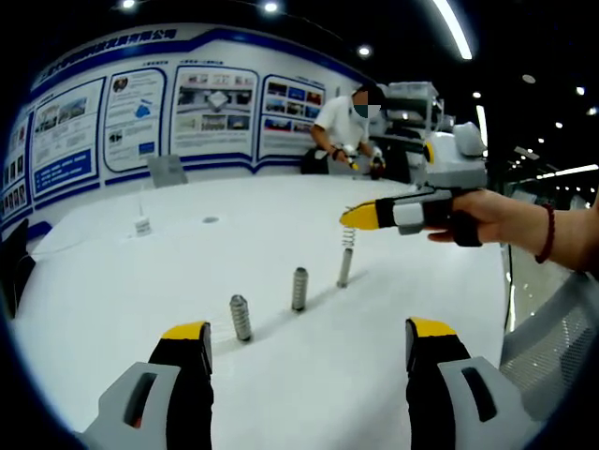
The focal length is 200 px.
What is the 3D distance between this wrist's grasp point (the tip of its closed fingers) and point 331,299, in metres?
0.136

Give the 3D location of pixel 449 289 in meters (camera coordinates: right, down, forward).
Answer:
(0.249, 0.101, 0.263)

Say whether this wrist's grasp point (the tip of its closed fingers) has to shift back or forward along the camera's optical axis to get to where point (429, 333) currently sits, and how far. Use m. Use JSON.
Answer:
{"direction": "back", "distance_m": 0.038}

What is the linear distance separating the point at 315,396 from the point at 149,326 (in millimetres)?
191

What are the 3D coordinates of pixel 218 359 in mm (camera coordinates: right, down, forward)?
(-81, 122, 145)

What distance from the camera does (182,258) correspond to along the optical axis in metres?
0.291

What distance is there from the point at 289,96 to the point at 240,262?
2485mm

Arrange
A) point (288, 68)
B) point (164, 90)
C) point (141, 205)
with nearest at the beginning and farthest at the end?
point (141, 205), point (164, 90), point (288, 68)

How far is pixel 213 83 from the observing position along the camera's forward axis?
150.3cm

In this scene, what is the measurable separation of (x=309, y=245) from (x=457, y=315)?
11.50 inches

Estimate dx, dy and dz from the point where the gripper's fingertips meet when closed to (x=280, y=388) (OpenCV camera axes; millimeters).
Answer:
(-24, 76, 13)

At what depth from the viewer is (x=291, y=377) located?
0.462 feet

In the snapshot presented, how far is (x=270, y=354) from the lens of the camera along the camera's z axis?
0.162m

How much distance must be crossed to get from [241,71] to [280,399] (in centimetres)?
250.5

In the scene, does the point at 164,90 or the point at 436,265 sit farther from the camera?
the point at 164,90

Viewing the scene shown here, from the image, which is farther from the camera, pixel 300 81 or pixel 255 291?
pixel 300 81

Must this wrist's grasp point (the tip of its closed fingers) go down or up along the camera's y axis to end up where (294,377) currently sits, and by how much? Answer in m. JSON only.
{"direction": "down", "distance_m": 0.072}

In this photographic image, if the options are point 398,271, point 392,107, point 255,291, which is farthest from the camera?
point 392,107

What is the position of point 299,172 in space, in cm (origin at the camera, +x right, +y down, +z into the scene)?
(-7.7, -79.4, 268.8)

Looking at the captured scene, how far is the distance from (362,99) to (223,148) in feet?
4.941

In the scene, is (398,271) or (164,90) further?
(164,90)

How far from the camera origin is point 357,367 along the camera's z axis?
0.496 ft

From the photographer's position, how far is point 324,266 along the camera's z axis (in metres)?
0.317

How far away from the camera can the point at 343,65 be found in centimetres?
229.7

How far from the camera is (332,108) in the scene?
129.6 centimetres

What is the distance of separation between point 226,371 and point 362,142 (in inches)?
67.61

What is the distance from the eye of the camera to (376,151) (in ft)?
4.981
